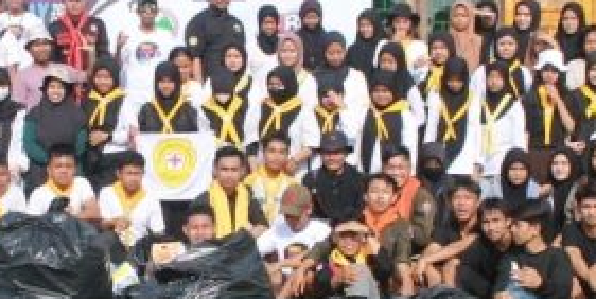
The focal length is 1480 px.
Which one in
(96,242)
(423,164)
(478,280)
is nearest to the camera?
(96,242)

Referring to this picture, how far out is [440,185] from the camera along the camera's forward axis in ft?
33.7

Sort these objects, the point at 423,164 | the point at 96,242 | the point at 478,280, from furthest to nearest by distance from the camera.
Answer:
the point at 423,164 > the point at 478,280 > the point at 96,242

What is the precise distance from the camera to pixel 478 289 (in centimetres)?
880

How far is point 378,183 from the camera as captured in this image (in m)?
9.39

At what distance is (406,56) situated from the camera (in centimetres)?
1151

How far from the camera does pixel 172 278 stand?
6.50 metres

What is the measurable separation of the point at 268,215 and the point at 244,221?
13.4 inches

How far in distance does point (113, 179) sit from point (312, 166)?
1.41m

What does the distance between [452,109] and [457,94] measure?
110 mm

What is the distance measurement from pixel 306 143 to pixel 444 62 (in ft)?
3.96

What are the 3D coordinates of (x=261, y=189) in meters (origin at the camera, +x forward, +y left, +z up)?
(9.97, 0.24, -0.27)

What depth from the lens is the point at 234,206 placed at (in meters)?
9.57

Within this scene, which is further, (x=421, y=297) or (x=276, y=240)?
(x=276, y=240)

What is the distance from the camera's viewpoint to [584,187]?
358 inches

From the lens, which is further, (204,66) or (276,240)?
(204,66)

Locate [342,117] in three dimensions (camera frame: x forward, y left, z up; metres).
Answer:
(10.63, -0.31, 0.22)

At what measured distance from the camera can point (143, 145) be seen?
1032 centimetres

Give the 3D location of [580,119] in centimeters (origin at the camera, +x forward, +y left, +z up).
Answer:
(1065, -196, 20)

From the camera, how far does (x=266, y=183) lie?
9986 millimetres

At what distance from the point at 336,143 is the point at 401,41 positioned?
1945mm

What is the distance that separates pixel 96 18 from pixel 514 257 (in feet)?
15.9

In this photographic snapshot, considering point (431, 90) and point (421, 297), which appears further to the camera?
point (431, 90)
